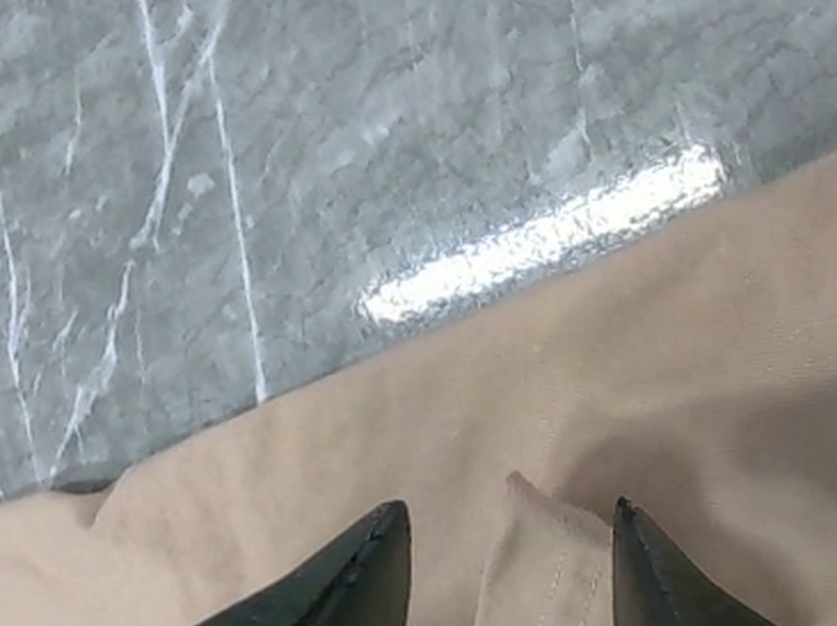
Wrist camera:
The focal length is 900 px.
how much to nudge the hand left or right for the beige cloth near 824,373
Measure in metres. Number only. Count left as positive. -0.053
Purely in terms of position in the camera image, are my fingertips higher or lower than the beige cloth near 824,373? lower
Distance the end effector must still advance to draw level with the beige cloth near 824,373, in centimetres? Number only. 2.1
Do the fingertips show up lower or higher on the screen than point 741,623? higher
